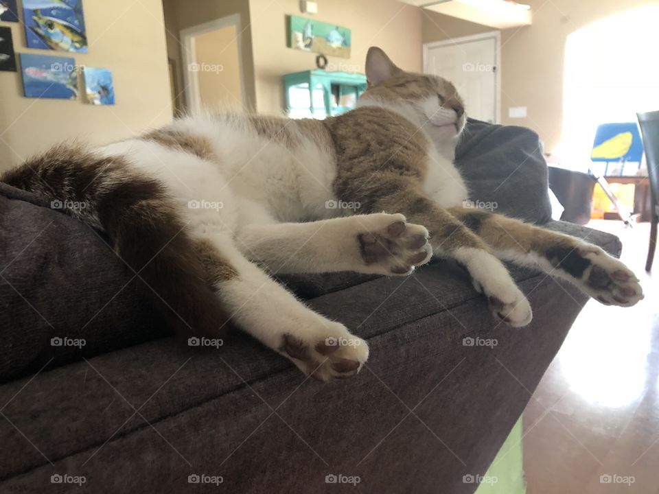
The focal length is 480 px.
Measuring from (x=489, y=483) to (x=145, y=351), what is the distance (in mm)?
1041

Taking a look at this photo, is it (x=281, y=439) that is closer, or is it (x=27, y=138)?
(x=281, y=439)

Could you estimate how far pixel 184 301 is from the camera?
63 centimetres

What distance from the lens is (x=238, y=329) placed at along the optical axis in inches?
28.0

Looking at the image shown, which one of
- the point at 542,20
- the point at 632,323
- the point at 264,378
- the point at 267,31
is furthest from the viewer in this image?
the point at 542,20

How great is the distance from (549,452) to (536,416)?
0.63ft

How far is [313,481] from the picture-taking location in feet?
2.18

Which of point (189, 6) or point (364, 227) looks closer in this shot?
point (364, 227)

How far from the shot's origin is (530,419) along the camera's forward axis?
1.71 metres

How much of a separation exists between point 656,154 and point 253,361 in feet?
11.7

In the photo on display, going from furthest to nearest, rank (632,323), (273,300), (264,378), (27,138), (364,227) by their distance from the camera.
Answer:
(27,138) > (632,323) > (364,227) > (273,300) > (264,378)

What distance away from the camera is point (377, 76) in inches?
71.1

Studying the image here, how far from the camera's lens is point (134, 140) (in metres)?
1.09

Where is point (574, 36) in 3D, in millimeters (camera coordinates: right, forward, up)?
(3070, 5961, 2648)

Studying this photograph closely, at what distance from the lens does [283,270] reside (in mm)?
968

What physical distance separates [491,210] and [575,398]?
984 millimetres

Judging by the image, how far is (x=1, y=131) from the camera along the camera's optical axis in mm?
3281

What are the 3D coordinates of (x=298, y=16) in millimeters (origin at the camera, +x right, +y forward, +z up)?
(-357, 5426, 2630)

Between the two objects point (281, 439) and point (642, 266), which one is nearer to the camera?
point (281, 439)

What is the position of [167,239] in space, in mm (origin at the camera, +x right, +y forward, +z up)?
(-236, 690, 11)

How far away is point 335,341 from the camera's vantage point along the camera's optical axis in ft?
2.10

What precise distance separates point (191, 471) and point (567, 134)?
22.0 ft

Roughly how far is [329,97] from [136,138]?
14.2 feet
